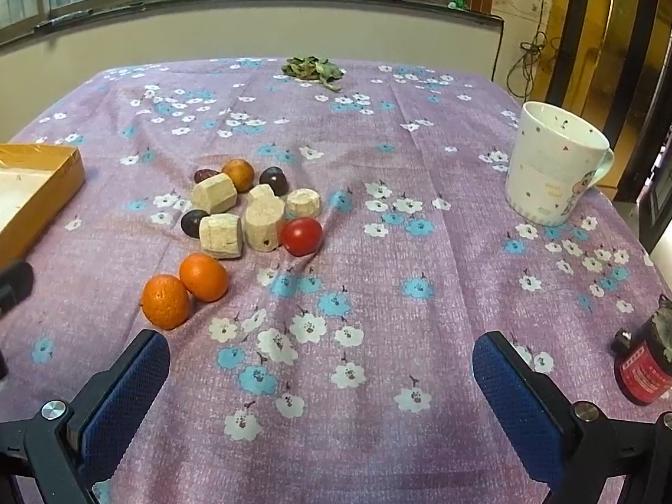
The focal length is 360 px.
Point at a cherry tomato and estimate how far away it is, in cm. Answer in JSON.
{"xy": [301, 236], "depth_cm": 27.0}
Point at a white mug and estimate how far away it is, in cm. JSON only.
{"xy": [555, 170], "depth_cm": 28.2}
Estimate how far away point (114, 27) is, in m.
1.131
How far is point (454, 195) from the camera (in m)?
0.354
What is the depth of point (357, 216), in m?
0.324
